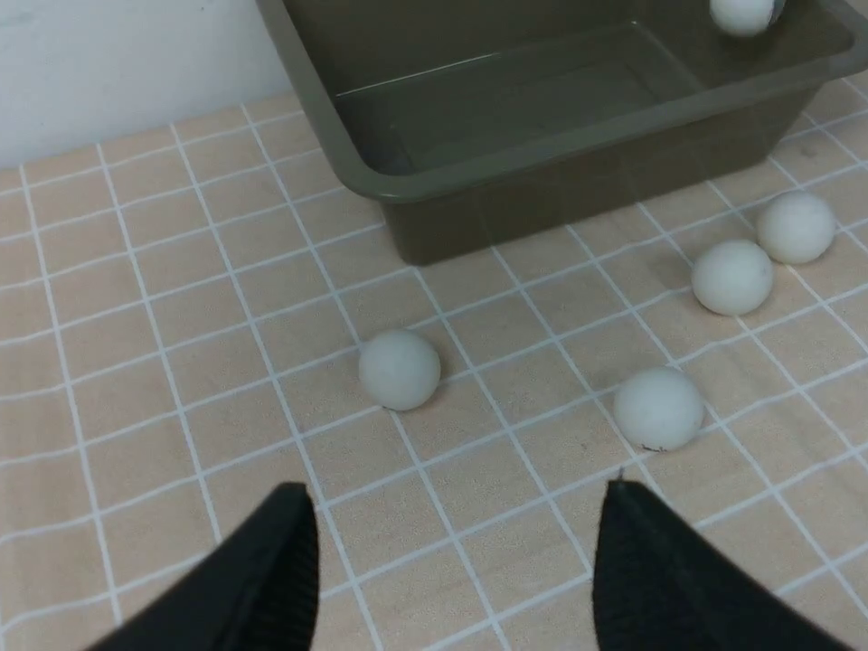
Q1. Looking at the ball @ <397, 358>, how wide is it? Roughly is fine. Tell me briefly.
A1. roughly 39 millimeters

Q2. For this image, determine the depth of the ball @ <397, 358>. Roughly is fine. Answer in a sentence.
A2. I'd say 382 millimeters.

